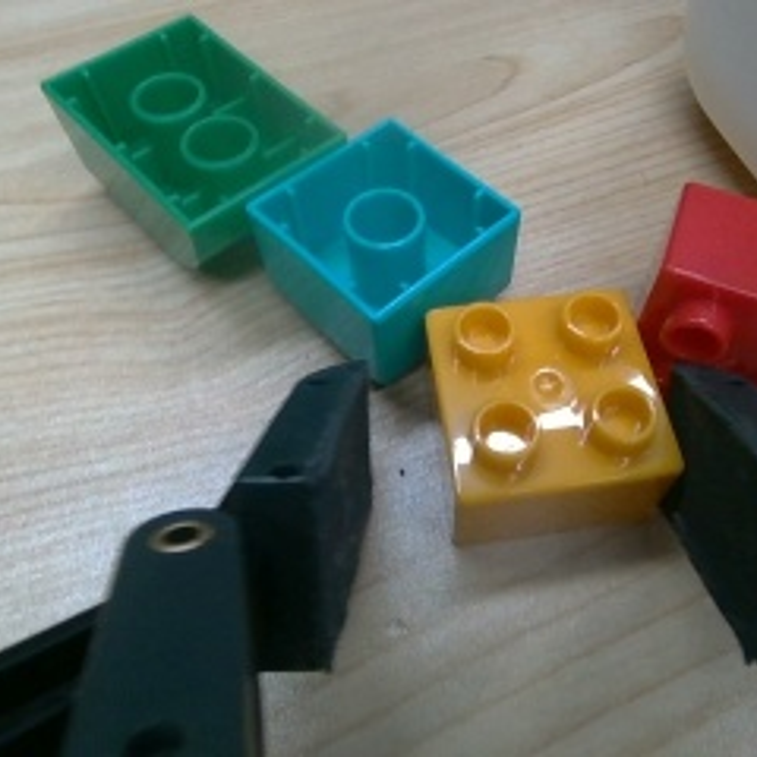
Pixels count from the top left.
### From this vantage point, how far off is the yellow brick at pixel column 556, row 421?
9.4 cm or so.

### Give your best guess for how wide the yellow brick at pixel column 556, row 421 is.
About 2.9 cm across.

